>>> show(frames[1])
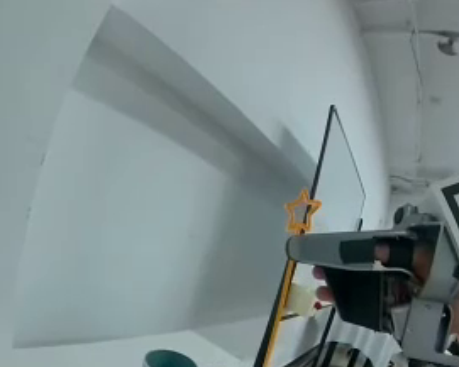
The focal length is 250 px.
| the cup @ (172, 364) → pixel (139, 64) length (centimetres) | 72.6 |
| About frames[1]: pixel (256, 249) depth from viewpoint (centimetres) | 124.4 |
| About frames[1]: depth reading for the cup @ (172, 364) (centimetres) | 30.1 |
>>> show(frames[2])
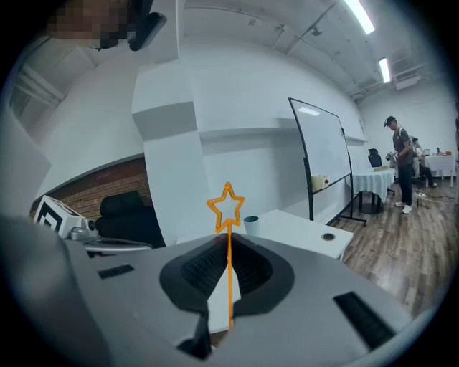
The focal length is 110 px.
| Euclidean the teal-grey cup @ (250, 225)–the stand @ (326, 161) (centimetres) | 105.0 |
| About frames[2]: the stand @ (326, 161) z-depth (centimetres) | 86.7 |
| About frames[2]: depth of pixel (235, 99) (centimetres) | 79.6 |
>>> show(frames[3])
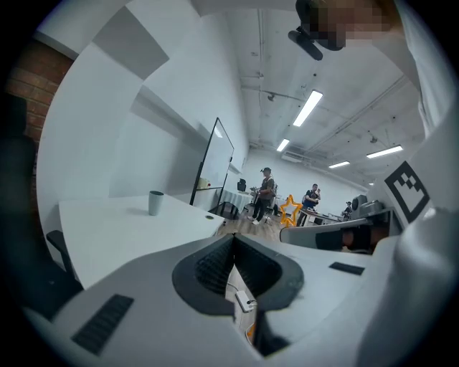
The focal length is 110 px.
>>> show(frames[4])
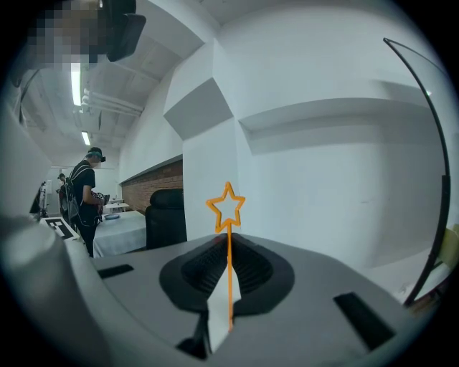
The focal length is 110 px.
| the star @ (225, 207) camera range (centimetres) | 47.5 |
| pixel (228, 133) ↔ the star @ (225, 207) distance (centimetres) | 33.5 |
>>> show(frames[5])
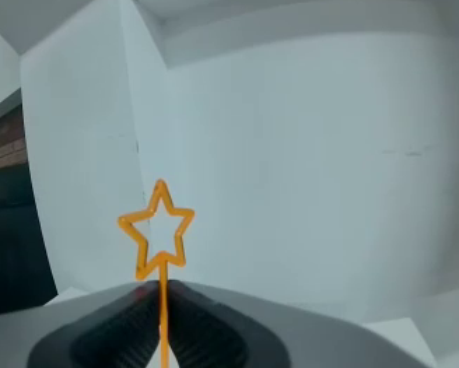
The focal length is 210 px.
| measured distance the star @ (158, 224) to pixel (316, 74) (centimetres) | 46.6 |
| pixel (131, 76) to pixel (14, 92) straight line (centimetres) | 55.0 |
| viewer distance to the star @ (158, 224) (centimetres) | 40.5 |
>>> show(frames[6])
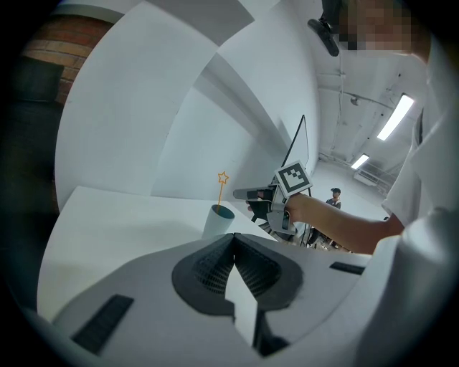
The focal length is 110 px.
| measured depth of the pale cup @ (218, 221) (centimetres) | 28.6 |
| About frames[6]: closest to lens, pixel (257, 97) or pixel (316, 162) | pixel (257, 97) |
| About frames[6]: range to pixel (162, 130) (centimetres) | 32.7 |
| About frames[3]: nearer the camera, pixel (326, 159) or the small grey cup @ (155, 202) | small grey cup @ (155, 202) |
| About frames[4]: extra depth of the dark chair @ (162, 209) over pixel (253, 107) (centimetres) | 39.3 |
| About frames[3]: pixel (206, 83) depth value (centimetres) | 94.2 |
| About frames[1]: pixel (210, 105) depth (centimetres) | 83.1 |
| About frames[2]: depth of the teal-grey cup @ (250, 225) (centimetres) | 47.2 |
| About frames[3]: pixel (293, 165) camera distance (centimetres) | 497.6 |
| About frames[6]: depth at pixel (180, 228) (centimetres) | 32.3 |
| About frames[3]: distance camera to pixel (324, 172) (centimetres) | 464.2 |
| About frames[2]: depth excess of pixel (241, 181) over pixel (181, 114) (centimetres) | 37.3 |
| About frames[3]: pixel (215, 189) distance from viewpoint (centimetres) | 272.9 |
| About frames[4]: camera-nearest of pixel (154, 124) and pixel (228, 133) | pixel (228, 133) |
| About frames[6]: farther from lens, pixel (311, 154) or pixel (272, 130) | pixel (311, 154) |
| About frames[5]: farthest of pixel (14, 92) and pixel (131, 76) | pixel (14, 92) |
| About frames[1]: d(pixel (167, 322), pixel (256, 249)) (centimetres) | 59.2 |
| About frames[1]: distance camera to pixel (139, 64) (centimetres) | 68.6 |
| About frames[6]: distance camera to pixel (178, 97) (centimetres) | 30.6 |
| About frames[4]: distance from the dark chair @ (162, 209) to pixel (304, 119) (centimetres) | 115.1 |
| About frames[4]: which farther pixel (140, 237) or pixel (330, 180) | pixel (140, 237) |
